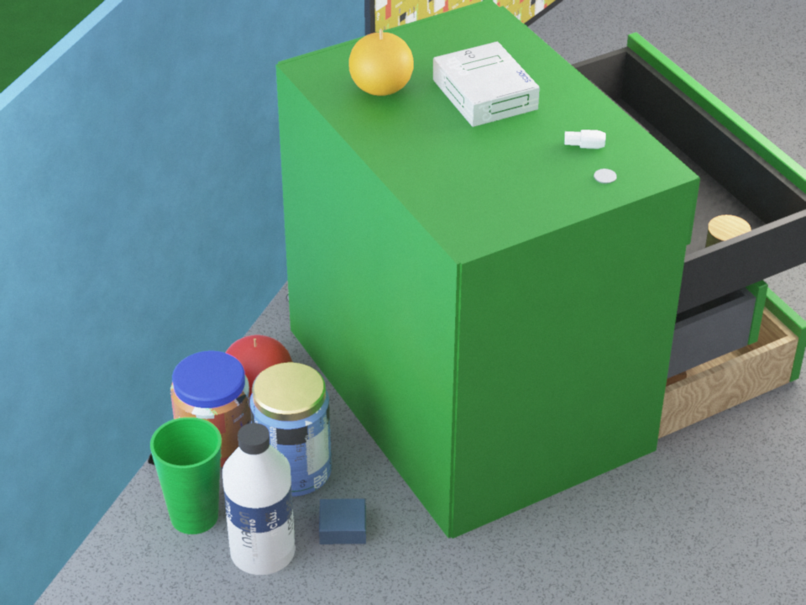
1. Distance of the jar near [295, 421] from the lens in m? Round it.
1.7 metres from the camera.
2. Distance of the bottle near [259, 503] from the lens in m? Round it.
1.6 metres from the camera.
3. Distance of the point at [220, 6] from the lens in m? Round it.
2.5 metres from the camera.
4. Distance of the cup near [189, 482] from the lens in m? Round it.
1.7 metres from the camera.
